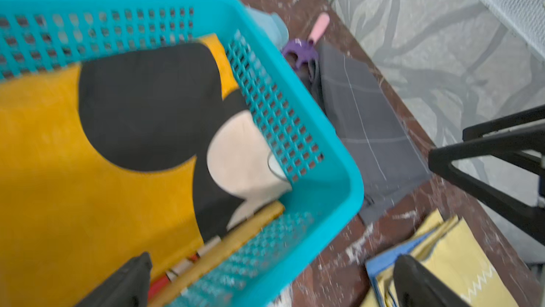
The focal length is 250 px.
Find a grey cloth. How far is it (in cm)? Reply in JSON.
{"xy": [361, 114], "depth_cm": 42.9}
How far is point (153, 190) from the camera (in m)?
0.223
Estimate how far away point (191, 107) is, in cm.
25.7
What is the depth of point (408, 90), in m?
0.604
